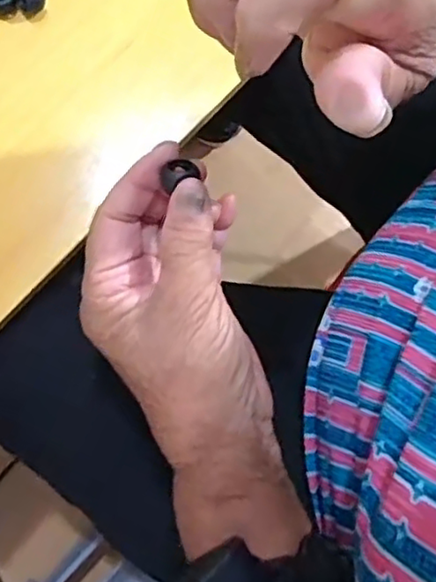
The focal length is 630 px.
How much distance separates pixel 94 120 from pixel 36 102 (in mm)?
38

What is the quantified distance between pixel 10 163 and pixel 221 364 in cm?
19.6

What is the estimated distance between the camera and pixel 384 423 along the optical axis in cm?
26.8

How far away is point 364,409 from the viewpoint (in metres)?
0.305

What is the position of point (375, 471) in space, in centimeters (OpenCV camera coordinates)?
(5.9, 6.4, 26.0)

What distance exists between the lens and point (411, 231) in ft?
1.078

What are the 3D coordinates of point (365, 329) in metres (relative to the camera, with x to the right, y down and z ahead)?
(0.071, 0.015, 0.318)

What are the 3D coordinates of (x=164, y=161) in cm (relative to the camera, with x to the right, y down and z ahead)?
(-2.4, -5.8, 27.4)

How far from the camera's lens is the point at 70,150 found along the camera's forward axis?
1.235 feet

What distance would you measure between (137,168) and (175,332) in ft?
0.243

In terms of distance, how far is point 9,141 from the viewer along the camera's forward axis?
1.213ft

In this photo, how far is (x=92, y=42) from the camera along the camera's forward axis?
382 mm

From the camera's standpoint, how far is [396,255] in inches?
12.85

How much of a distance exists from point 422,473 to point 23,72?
30.8cm

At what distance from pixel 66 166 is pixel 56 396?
0.136 metres

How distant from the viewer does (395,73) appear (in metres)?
0.203

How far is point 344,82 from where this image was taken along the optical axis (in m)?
0.173
